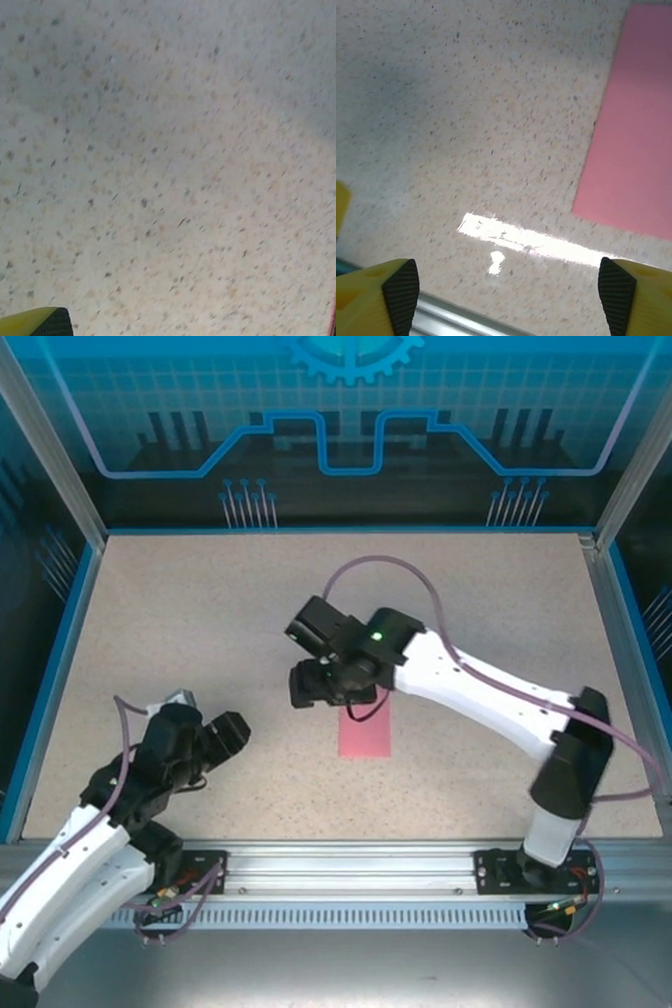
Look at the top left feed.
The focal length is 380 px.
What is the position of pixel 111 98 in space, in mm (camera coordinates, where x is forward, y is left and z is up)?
(197, 28, 35)

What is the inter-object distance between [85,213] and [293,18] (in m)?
0.205

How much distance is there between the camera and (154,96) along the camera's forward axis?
8.25 inches

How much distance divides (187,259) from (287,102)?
0.431ft

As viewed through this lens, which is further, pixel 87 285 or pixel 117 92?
pixel 117 92

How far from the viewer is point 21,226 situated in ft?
0.555

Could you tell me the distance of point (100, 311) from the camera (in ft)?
0.592

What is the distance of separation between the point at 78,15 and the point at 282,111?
14.1 centimetres

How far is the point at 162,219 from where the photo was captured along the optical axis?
0.203m

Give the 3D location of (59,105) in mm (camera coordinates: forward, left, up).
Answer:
(184, 51, 29)

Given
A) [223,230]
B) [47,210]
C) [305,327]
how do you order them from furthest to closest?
1. [305,327]
2. [223,230]
3. [47,210]

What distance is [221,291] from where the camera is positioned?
0.706ft

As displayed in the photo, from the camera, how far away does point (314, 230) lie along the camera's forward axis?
0.848 ft

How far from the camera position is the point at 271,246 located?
9.36 inches

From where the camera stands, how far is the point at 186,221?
0.687ft

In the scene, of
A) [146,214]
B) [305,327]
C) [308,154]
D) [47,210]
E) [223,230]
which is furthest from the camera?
[308,154]

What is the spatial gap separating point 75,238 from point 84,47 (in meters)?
0.093

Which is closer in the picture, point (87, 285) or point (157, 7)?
point (87, 285)

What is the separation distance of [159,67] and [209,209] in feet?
0.275

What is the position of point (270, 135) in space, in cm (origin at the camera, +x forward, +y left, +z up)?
(24.8, -6.8, 2.2)

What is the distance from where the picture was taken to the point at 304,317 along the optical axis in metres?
0.245

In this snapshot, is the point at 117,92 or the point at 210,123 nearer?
the point at 117,92
